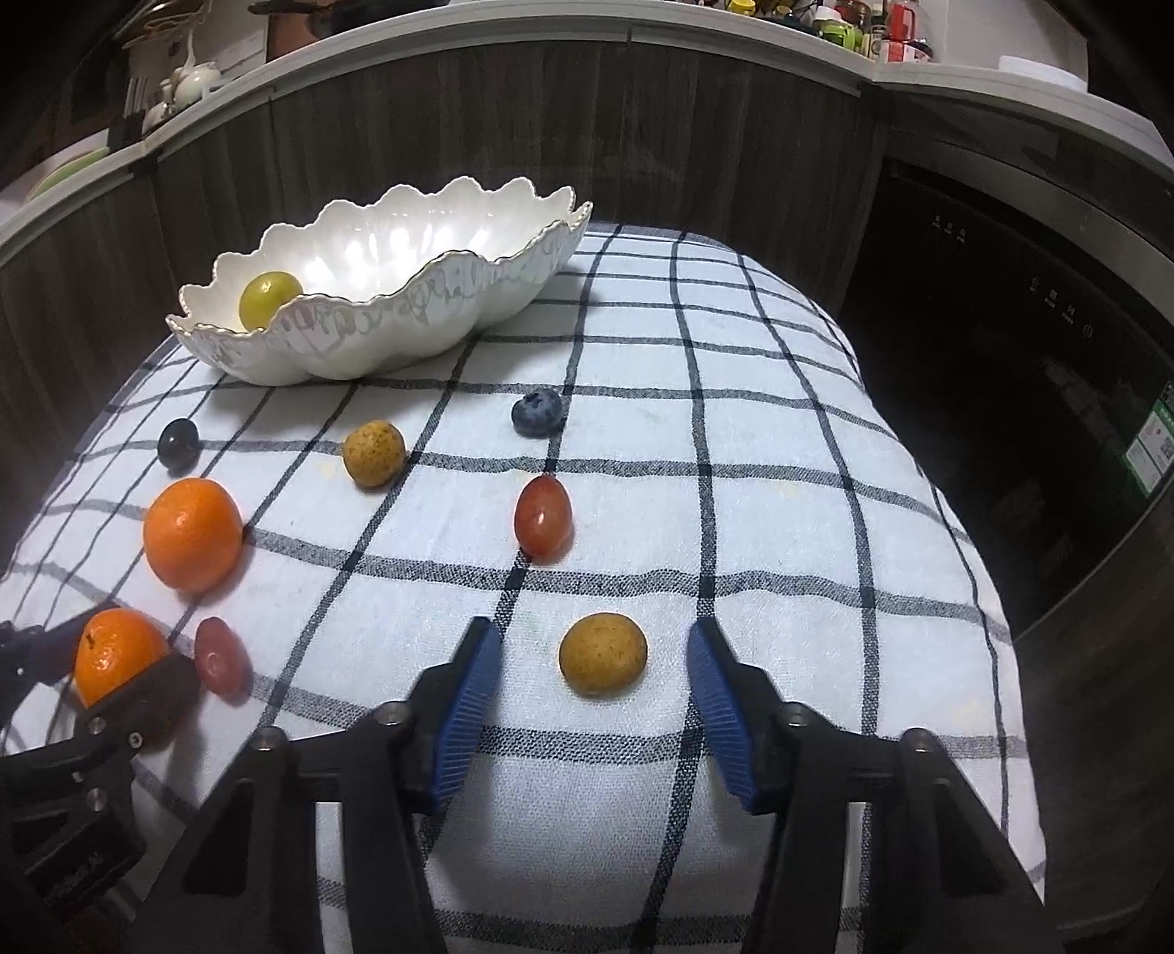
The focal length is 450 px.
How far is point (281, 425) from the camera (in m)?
0.192
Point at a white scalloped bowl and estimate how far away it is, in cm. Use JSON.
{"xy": [397, 276], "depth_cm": 30.8}
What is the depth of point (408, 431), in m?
0.190
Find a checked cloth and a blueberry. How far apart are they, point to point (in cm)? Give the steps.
Checked cloth: pixel (735, 478), depth ≈ 17.1 cm
Blueberry: pixel (536, 415), depth ≈ 18.1 cm
Offset in the image plane ≈ 8.3 cm
Depth offset = 18.1 - 17.1 = 1.0 cm
Distance = √(offset in the image plane² + depth offset²) = √(8.3² + 1.0²) = 8.4 cm
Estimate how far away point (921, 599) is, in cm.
13.1
